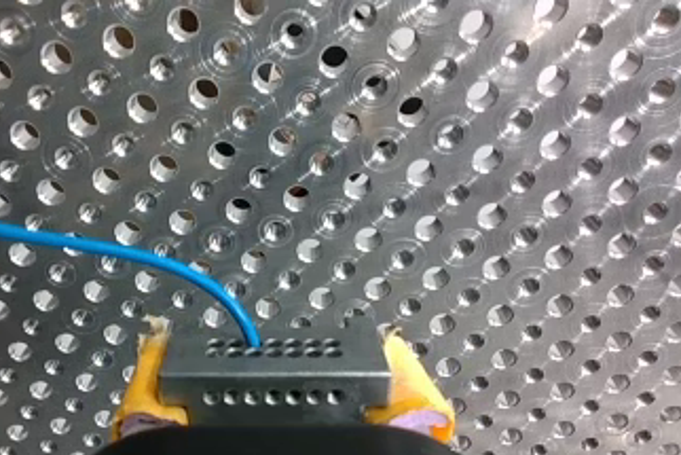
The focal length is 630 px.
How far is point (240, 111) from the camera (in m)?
0.197
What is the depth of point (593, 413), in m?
0.249
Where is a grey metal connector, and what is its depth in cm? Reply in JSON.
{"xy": [278, 358], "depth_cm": 11.7}
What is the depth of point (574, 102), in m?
0.189
